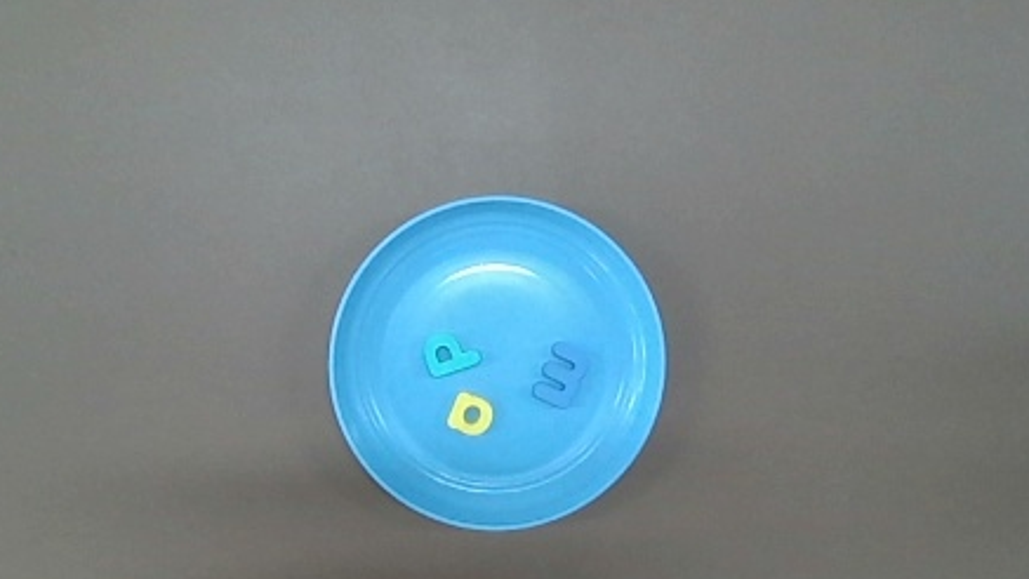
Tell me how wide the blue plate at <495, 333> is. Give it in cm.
approximately 19.6cm
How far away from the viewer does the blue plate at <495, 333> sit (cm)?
approximately 54.9cm
